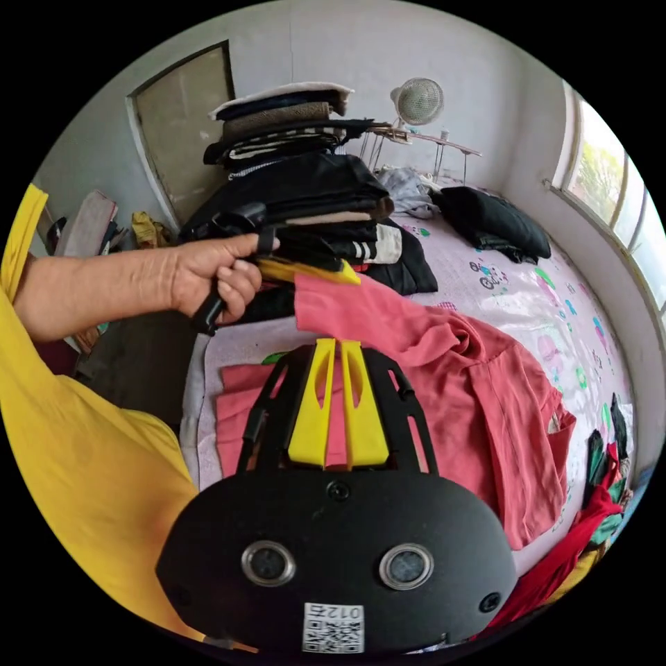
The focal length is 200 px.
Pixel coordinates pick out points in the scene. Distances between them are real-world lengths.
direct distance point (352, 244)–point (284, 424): 400 mm.
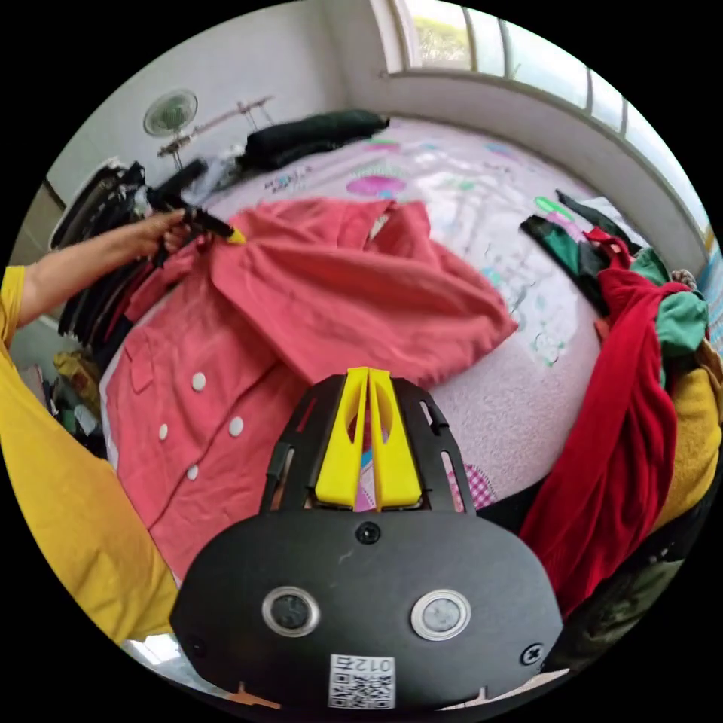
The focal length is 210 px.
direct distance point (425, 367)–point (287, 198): 586 mm.
